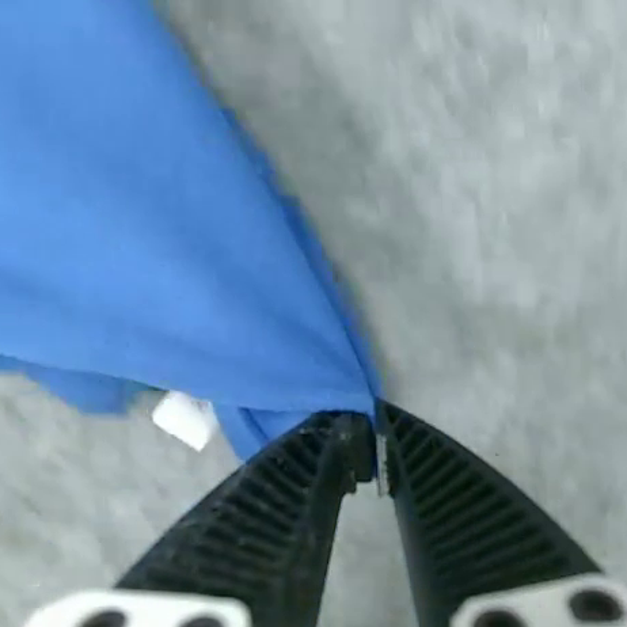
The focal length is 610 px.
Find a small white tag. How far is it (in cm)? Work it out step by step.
Pixel: (186, 417)
Edges: (161, 400), (214, 433)
Apparent size = √((214 − 161)² + (433 − 400)²) = 62 px
Physical size ≈ 1.7 cm
Depth = focal length × physical size ÷ apparent size = 610 × 1.7 ÷ 62 = 16.7 cm
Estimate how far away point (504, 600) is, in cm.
7.5
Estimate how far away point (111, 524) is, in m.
0.188
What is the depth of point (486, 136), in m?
0.152
